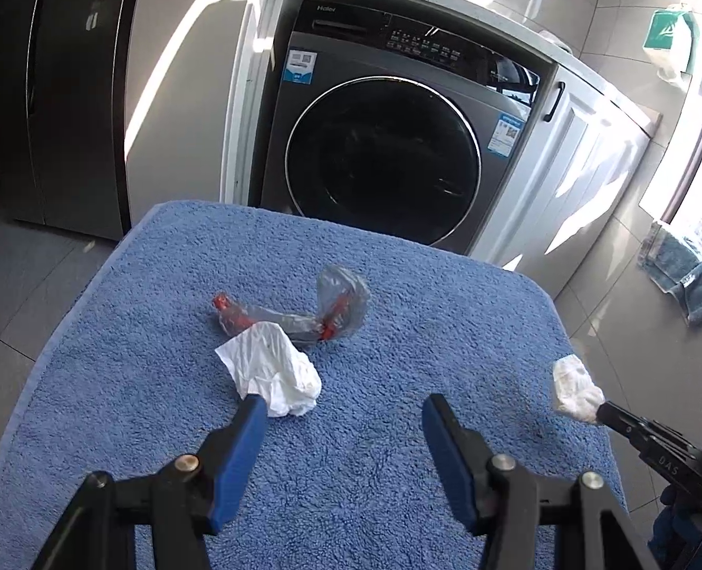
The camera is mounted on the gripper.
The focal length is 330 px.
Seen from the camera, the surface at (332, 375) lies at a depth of 0.25 m.
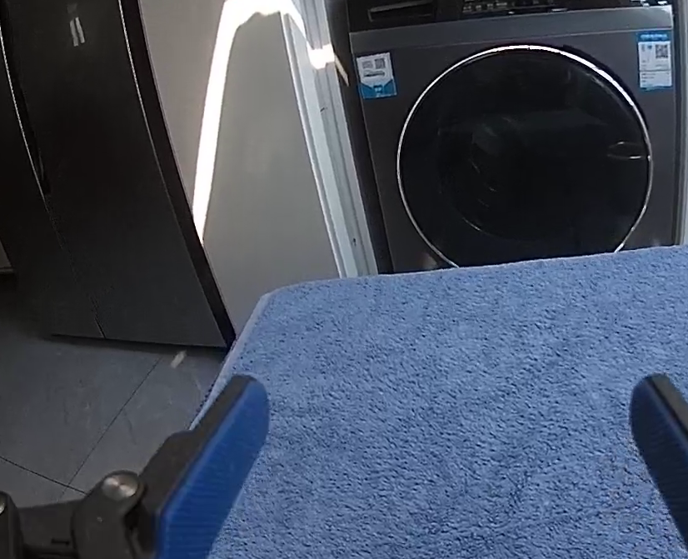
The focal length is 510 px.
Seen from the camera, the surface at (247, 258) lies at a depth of 1.10 m.
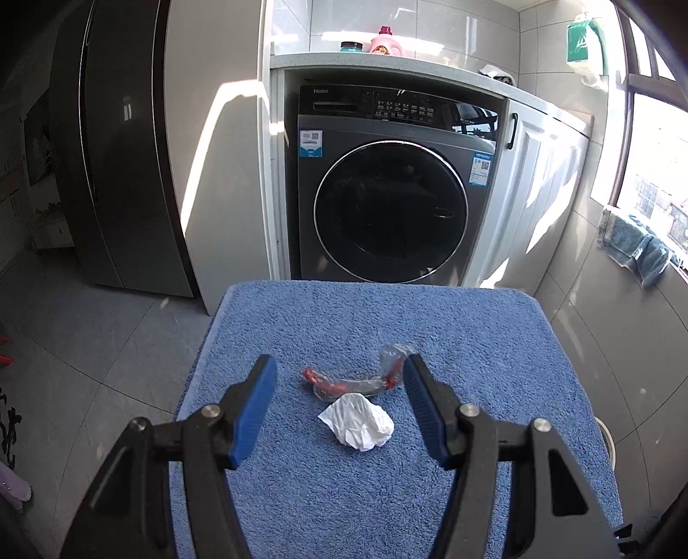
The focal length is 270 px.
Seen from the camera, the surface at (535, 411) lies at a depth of 0.26 m.
